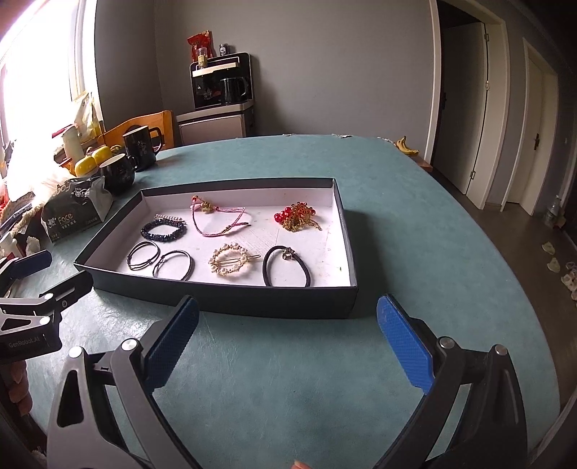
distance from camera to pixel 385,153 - 47.9 centimetres
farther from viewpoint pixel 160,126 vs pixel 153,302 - Pixel 160,126
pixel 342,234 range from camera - 20.4 centimetres
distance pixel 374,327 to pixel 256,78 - 151.4 centimetres
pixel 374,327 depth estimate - 15.4 centimetres
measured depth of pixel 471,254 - 20.1 centimetres
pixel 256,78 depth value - 116.7 centimetres
